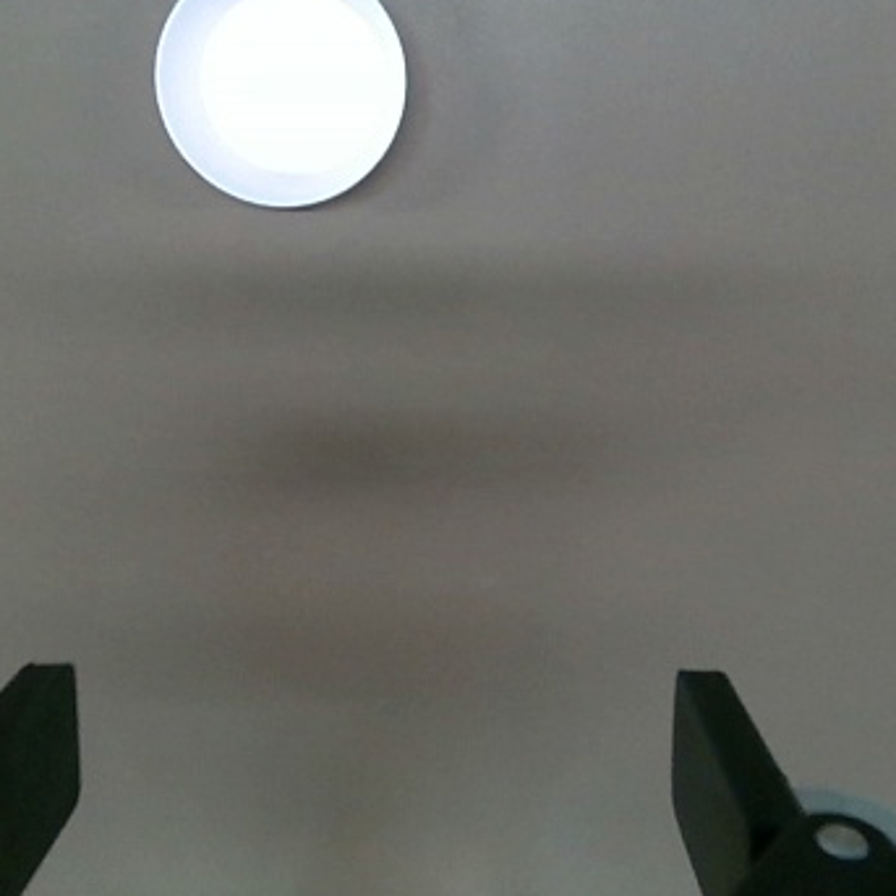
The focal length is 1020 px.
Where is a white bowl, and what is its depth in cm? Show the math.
Pixel: (283, 66)
Opposite edges: (155, 79), (403, 79)
Apparent span = 403 − 155 = 248 px
Real span ≈ 12.4 cm
Depth = focal length × real span / apparent span = 1020 × 12.4 / 248 = 51.0 cm
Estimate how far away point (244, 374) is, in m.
0.553
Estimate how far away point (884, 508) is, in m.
0.562
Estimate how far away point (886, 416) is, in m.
0.555
